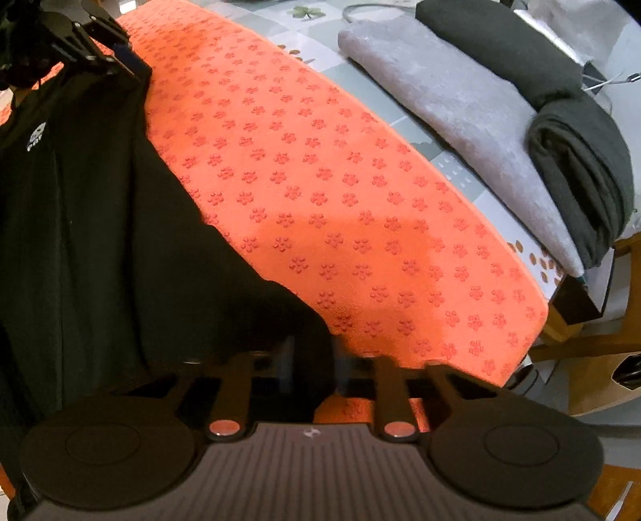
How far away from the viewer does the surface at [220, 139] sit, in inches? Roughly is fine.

9in.

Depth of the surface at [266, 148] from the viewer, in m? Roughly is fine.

0.22m.

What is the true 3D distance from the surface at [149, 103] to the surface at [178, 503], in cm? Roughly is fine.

33cm.

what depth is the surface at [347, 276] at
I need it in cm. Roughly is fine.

19cm.

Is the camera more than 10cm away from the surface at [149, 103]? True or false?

True.

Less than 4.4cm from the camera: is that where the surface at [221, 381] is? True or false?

False.

